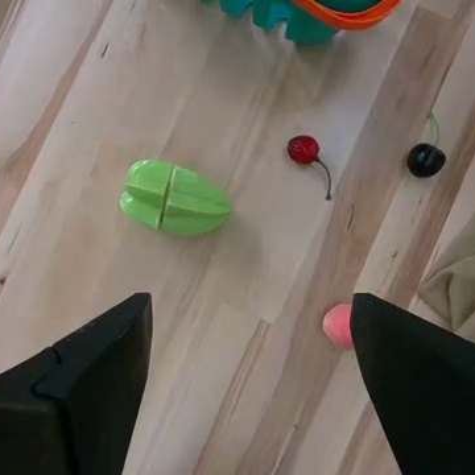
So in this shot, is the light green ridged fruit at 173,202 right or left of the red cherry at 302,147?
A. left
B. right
A
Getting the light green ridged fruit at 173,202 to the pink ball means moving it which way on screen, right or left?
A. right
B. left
A
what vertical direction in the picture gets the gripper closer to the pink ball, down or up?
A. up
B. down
B
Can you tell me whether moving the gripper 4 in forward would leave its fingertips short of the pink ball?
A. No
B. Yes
B
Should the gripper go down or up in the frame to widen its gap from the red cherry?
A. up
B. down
B
